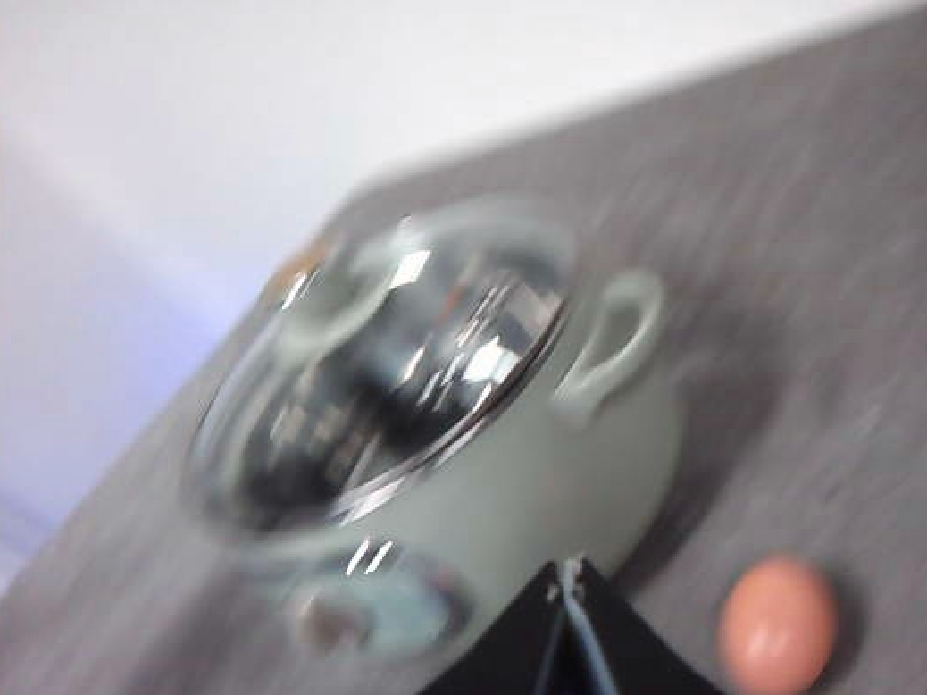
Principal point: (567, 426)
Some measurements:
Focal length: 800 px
What is the position of the egg relative to the gripper's fingertip point, as x, y, z in metres with camera axes x right, y down, z forward?
=> (0.083, 0.052, 0.181)
